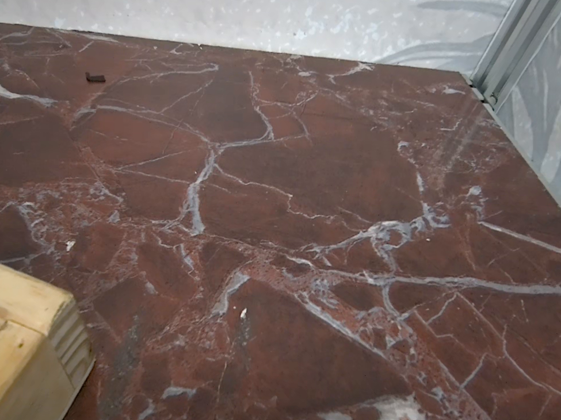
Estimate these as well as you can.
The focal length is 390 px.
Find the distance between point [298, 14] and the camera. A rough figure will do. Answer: about 42 cm
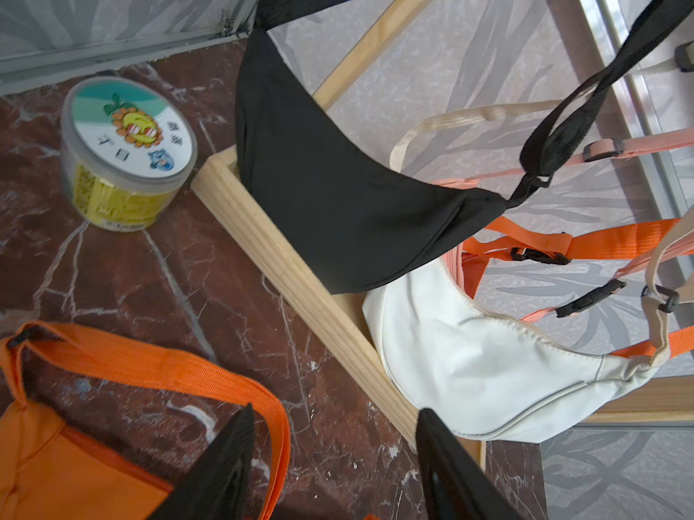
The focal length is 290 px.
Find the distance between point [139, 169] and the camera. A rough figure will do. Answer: about 20 cm
